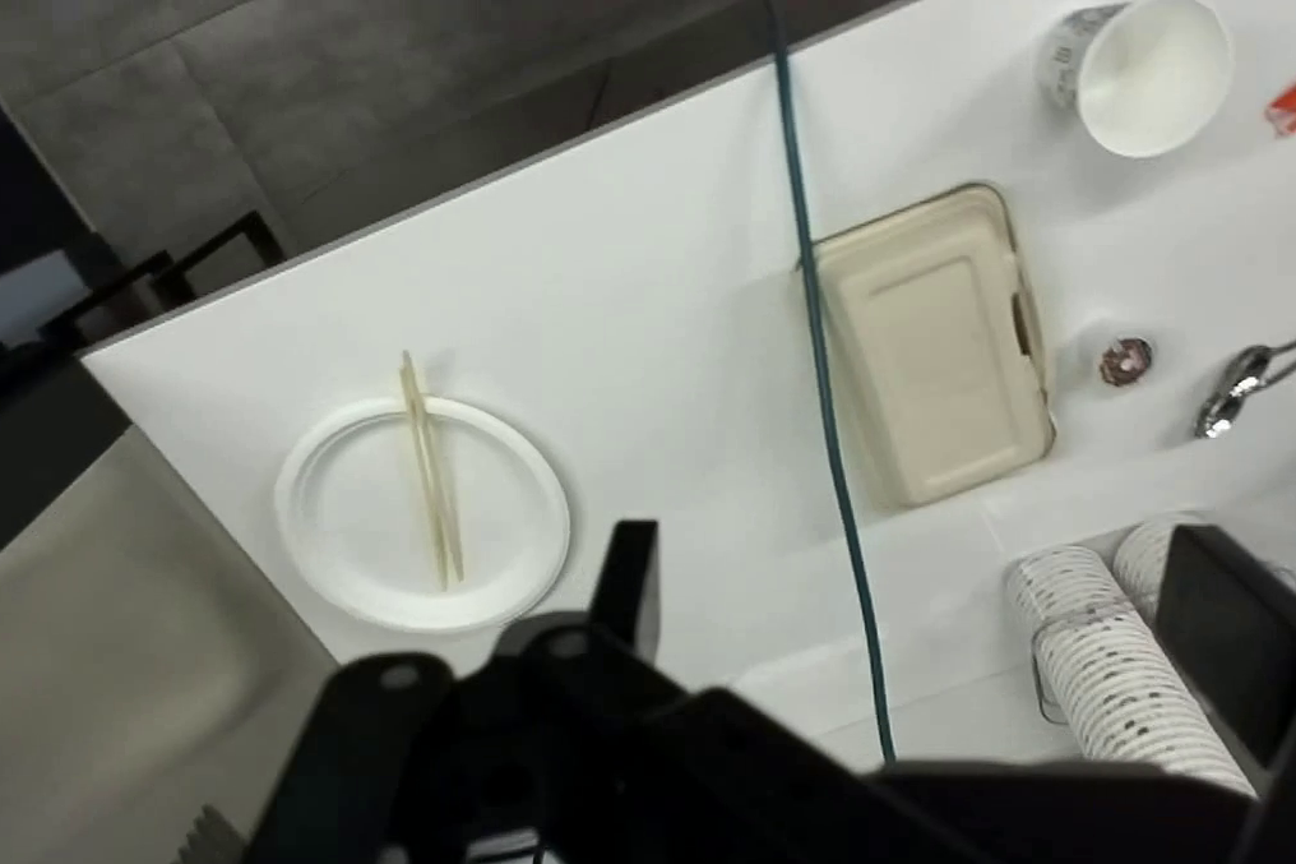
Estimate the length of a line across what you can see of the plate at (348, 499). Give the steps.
Actual size ≈ 22.5 cm
Edge pixels: (277, 515), (569, 515)
Size in the image = 569 − 277 = 292 px
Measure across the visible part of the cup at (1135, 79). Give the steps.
Actual size ≈ 12.0 cm
Edge pixels: (1038, 79), (1230, 79)
Size in the image = 1230 − 1038 = 192 px
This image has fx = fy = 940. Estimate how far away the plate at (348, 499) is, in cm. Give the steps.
Depth = focal length × actual size / size in the image = 940 × 22.5 / 292 = 72.4 cm
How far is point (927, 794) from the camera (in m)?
0.09
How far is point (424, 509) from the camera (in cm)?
75.7
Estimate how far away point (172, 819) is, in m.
0.60
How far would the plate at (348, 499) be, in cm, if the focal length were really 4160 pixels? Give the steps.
Depth = focal length × actual size / size in the image = 4160 × 22.5 / 292 = 320.5 cm
